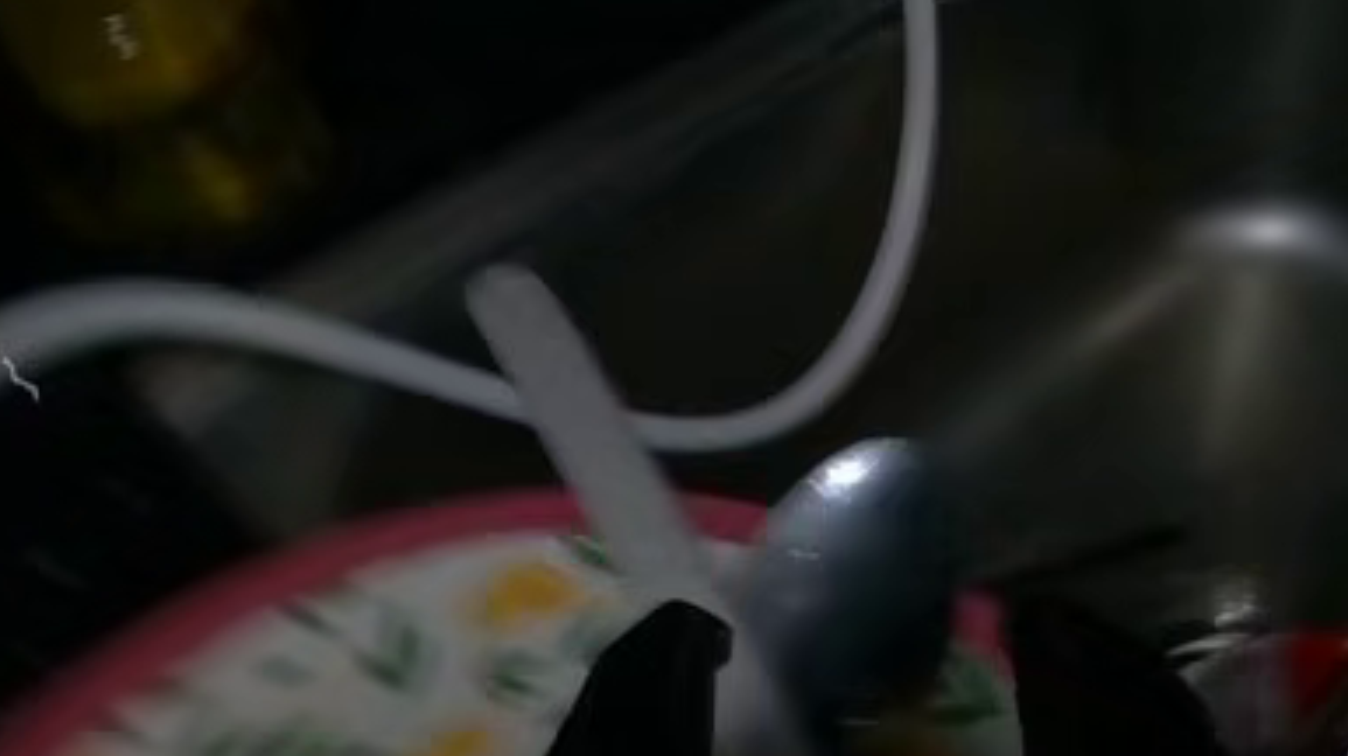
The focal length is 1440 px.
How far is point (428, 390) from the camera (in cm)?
38.7
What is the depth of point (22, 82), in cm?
36.5
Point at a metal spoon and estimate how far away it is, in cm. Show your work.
Location: (842, 565)
Edge pixels: (806, 477), (919, 694)
Span in the image = √((919 - 806)² + (694 - 477)²) = 245 px
True span ≈ 4.2 cm
Depth = focal length × true span / span in the image = 1440 × 4.2 / 245 = 24.7 cm
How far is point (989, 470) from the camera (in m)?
0.576
